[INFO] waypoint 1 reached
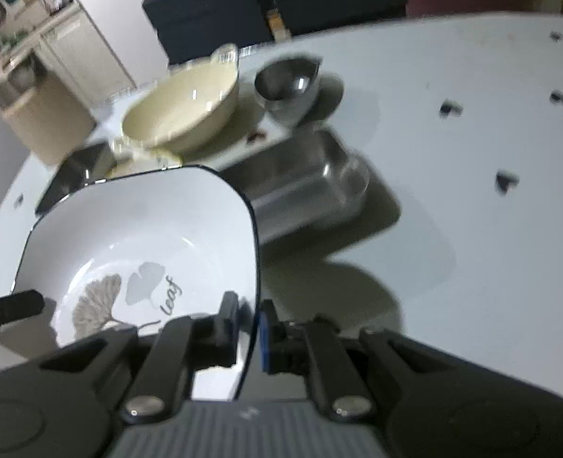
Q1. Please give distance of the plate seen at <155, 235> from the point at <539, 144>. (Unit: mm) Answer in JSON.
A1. {"value_mm": 375}

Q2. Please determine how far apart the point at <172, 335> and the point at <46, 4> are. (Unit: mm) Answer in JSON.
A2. {"value_mm": 2837}

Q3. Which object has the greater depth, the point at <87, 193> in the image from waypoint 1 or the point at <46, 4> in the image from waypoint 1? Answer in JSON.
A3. {"value": "point at <46, 4> in the image from waypoint 1"}

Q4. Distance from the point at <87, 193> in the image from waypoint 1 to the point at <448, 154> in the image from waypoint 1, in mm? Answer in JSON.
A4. {"value_mm": 323}

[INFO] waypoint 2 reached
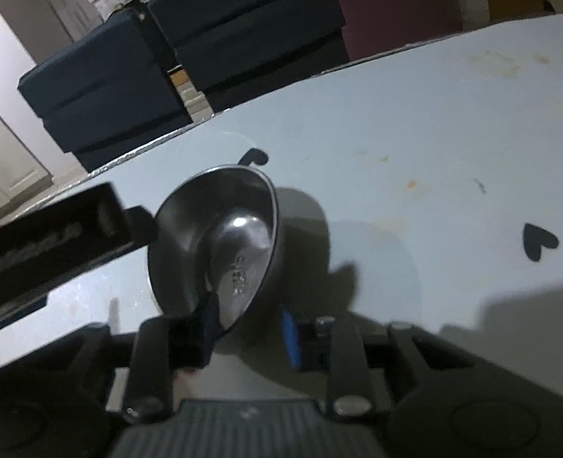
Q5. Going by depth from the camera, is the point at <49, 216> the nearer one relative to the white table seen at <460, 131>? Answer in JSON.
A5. {"value": true}

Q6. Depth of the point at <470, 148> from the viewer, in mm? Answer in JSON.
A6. {"value_mm": 227}

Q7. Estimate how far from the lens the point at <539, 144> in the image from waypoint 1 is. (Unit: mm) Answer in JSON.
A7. {"value_mm": 290}

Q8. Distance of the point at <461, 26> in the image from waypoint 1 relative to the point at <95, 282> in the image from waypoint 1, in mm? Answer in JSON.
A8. {"value_mm": 606}

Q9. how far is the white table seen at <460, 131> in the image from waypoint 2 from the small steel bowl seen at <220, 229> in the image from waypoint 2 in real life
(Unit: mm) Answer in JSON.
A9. {"value_mm": 195}

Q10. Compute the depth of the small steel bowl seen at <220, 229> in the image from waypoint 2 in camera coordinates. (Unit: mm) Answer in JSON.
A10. {"value_mm": 217}

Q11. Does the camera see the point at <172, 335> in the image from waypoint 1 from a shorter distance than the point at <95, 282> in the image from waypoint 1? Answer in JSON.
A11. {"value": true}

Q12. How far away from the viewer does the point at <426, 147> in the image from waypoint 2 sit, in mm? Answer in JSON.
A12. {"value_mm": 241}

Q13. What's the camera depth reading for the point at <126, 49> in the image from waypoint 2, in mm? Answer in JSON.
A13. {"value_mm": 576}

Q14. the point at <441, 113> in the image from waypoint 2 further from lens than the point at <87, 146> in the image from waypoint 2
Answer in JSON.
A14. {"value": false}

